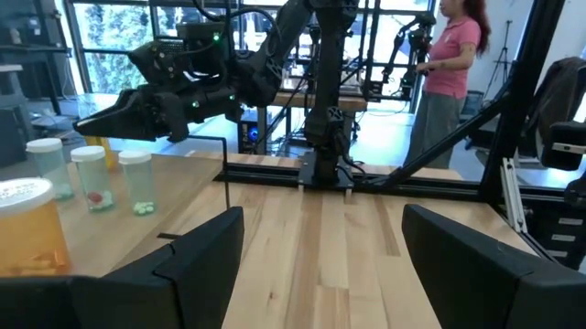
Where's the white cap at pixel (88, 153) relative to the claw, left or right?
Left.

Where's the orange medicine bottle relative to the claw, left or right?
Left.

How far in front of the end effector tip, along its axis, is the orange medicine bottle?
6.6cm.

Given the wrist camera frame, should the end effector be moved up or down to point directly at the orange medicine bottle?
Down.

Suppose you drive the end effector forward by 27cm. Would you still come up short of the white cap at pixel (88, 153)? (yes/no)
No.

